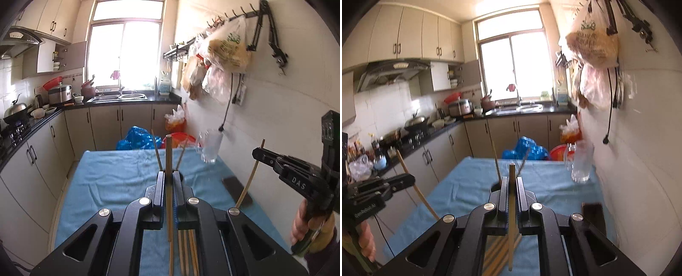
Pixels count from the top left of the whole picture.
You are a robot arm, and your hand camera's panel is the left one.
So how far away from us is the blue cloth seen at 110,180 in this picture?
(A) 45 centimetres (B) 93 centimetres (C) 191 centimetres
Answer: (A) 45 centimetres
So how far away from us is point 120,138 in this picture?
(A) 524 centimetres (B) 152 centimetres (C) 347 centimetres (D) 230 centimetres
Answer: (B) 152 centimetres
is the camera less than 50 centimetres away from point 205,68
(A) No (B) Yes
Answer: (A) No
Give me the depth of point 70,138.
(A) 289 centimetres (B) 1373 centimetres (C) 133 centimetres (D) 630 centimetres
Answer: (C) 133 centimetres
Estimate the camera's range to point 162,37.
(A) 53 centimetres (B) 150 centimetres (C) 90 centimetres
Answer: (B) 150 centimetres
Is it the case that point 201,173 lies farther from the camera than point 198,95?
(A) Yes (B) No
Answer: (B) No
